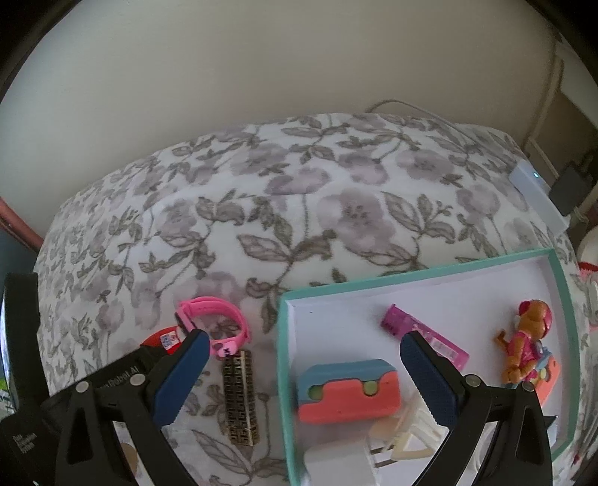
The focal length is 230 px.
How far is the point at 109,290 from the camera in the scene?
0.23 m

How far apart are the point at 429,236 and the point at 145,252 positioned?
320 millimetres

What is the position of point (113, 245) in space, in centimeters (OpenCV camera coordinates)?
(-29.4, -2.9, 26.7)

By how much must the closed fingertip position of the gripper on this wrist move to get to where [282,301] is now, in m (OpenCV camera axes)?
(-0.016, -0.010, 0.031)

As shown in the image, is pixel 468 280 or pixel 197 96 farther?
pixel 197 96

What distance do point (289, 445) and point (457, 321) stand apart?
161 mm

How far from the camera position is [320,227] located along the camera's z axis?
21.7cm

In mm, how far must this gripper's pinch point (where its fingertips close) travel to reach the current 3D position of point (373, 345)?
68

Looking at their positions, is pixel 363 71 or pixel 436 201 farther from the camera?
pixel 363 71

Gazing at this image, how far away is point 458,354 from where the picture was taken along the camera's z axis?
13.7 centimetres

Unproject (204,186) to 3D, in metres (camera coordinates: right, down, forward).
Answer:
(-0.130, -0.102, 0.272)

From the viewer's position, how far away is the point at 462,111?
0.28 meters

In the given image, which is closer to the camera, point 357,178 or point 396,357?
point 396,357

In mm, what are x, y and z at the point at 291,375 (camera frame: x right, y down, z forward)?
(-8, 81, 153)

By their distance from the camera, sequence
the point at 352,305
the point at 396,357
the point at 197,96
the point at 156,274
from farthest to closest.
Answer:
the point at 197,96, the point at 156,274, the point at 352,305, the point at 396,357

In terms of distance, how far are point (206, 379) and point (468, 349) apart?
0.23 meters

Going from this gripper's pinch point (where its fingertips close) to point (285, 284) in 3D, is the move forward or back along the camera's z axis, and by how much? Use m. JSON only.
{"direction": "forward", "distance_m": 0.069}

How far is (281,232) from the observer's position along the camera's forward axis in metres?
0.22

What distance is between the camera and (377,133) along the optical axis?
0.27 meters

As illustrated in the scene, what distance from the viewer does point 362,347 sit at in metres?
0.16

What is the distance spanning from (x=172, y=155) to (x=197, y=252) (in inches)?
9.55

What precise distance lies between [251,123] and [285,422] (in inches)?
16.07

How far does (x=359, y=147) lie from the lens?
0.854ft

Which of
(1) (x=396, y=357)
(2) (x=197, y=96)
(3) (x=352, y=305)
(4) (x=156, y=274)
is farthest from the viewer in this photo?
(2) (x=197, y=96)

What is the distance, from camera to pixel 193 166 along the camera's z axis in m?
0.30

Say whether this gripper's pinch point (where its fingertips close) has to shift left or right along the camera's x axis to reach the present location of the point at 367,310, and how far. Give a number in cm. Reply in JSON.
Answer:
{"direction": "right", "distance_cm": 5.0}

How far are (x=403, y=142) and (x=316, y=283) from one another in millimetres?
226
